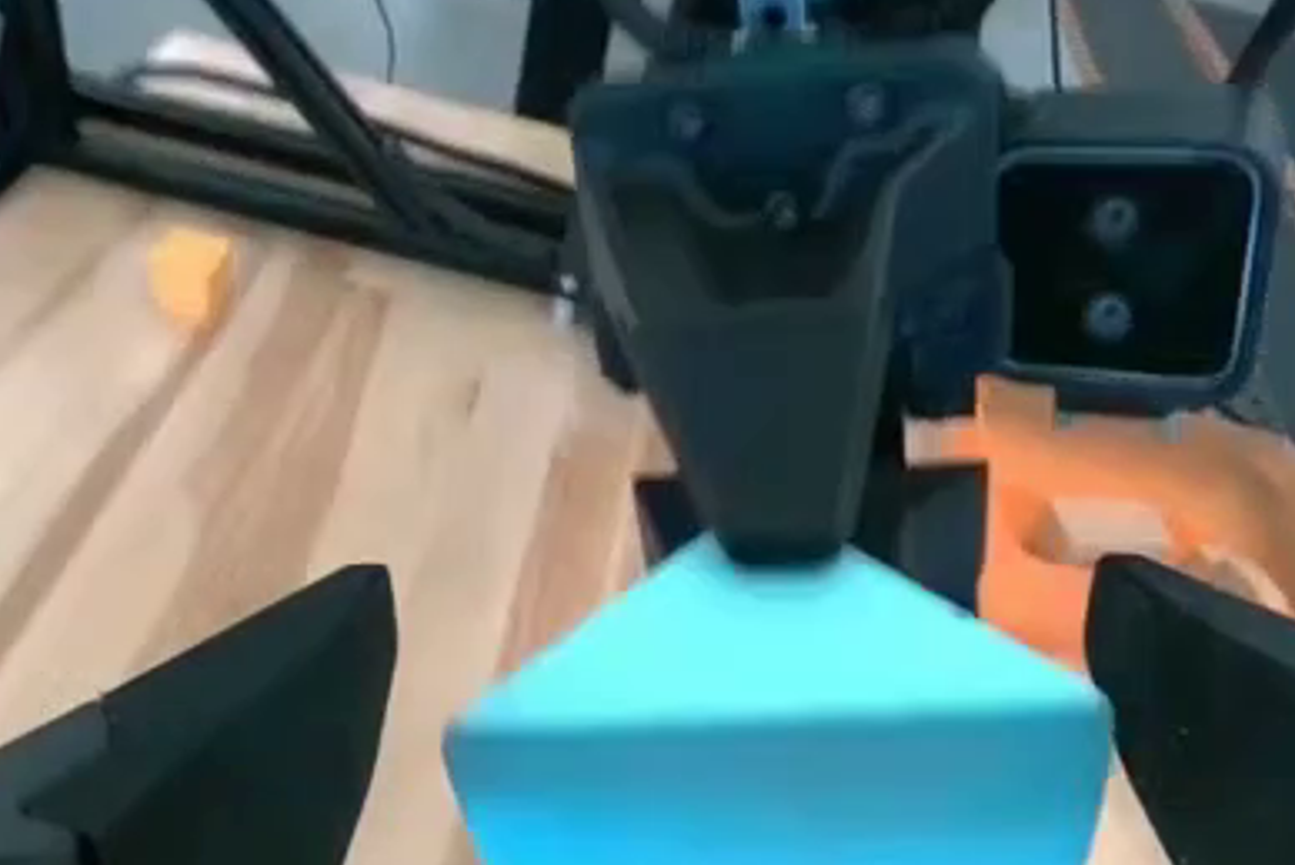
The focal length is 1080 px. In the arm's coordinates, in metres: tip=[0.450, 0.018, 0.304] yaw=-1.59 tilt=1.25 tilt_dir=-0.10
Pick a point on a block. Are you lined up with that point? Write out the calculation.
Block: pixel (779, 726)
Where the gripper would land, going straight down: (743, 610)
Offset right in the image: about -0.002 m
Offset up in the image: about -0.020 m
Image right, in the arm's axes = (cos(yaw), sin(yaw)) = (cos(-1.59), sin(-1.59)) = (-0.019, -1.000)
Image up, in the arm's axes = (-sin(yaw), cos(yaw)) = (1.000, -0.019)
Move = offset right * image right + offset up * image up = -0.002 * (-0.019, -1.000) + (-0.020) * (1.000, -0.019) = (-0.020, 0.002) m
New position = tip + move = (0.450, 0.018) + (-0.020, 0.002) = (0.430, 0.020) m
Length of the move = sqrt((-0.020)^2 + 0.002^2) = 0.02010 m
Lined up (within 0.02 m)? 0.02010 >= 0.02, so no
